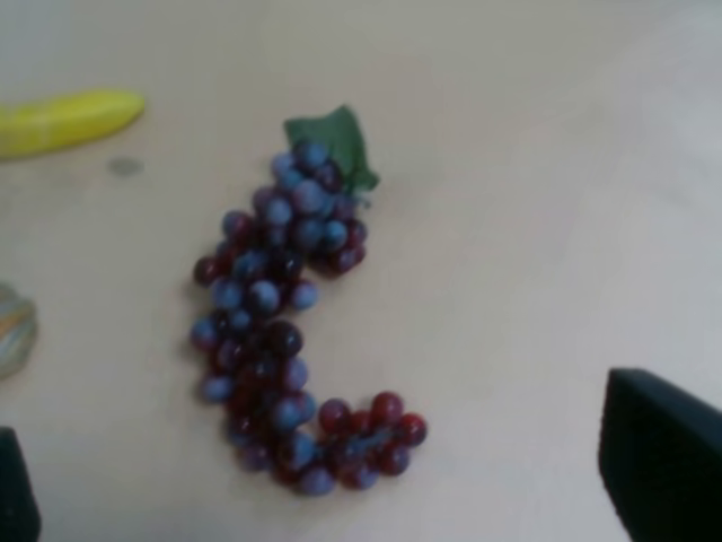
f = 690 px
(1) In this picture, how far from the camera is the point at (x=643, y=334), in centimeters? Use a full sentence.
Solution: The range from the camera to the point at (x=643, y=334) is 41.6cm.
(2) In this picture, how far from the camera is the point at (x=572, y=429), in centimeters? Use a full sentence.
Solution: The z-distance from the camera to the point at (x=572, y=429) is 38.4cm.
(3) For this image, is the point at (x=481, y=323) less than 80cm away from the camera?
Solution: yes
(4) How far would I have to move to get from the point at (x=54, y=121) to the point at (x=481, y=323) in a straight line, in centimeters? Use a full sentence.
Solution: The distance of the point at (x=54, y=121) from the point at (x=481, y=323) is about 32.4cm.
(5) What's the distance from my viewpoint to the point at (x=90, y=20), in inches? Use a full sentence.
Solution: From the viewpoint of this photo, the point at (x=90, y=20) is 23.3in away.
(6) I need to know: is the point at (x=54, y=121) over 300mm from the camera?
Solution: yes
